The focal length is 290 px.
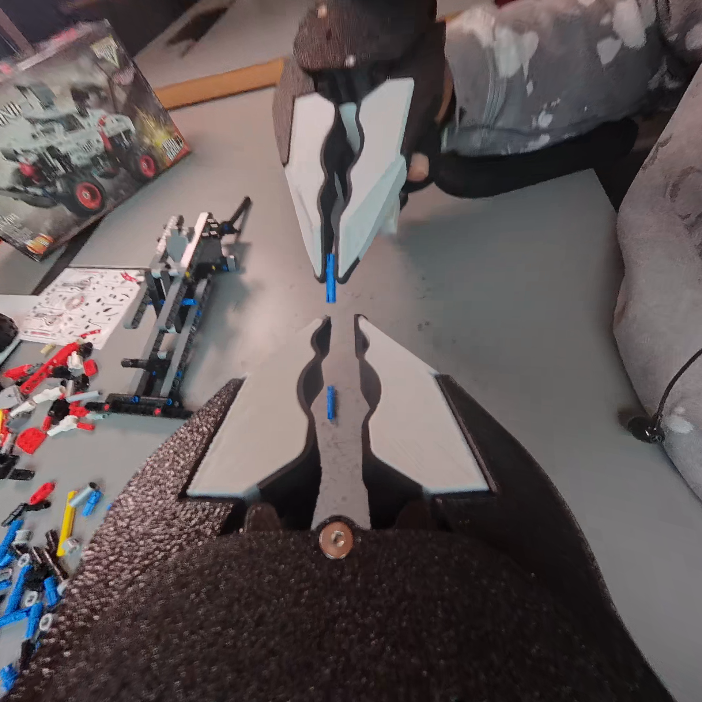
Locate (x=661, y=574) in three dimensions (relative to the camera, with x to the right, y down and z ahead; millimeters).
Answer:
(142, 102, 134)

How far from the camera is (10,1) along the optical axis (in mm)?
881

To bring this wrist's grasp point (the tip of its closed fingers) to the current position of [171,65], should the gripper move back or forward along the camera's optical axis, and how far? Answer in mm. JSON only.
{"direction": "forward", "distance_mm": 448}

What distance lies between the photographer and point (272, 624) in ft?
0.139

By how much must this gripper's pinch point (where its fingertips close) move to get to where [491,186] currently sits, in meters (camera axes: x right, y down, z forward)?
(0.129, -0.136, 0.117)

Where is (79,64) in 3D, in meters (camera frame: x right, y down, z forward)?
(-0.308, -0.325, 0.334)

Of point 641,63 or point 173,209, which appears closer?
point 641,63

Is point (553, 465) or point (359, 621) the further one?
point (553, 465)

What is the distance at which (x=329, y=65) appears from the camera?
0.153 m

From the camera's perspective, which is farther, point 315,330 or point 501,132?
point 501,132

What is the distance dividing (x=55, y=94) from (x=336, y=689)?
550 millimetres

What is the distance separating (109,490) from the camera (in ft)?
0.686

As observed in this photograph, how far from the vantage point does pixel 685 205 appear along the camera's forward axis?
16.8cm

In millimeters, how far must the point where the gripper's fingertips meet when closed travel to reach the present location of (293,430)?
85

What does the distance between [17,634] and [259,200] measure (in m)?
0.404

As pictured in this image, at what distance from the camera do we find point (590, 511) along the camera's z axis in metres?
0.150

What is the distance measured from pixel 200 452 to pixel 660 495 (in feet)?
0.694

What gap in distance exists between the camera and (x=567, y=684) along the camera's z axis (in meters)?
0.038

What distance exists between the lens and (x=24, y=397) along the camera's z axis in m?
0.269

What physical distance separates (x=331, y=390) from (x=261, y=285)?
13.8 centimetres

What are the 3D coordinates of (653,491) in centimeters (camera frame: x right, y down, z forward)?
(15.3, 7.1, 14.9)

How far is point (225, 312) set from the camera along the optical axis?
0.273 metres

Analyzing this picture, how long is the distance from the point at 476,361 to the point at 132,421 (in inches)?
10.46

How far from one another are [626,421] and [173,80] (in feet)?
2.682

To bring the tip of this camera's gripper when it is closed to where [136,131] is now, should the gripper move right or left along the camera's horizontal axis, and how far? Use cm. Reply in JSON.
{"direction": "left", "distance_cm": 28.8}

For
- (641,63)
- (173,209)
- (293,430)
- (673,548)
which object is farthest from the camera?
(173,209)

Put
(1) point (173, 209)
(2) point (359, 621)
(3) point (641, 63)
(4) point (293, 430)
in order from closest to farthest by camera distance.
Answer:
(2) point (359, 621) < (4) point (293, 430) < (3) point (641, 63) < (1) point (173, 209)
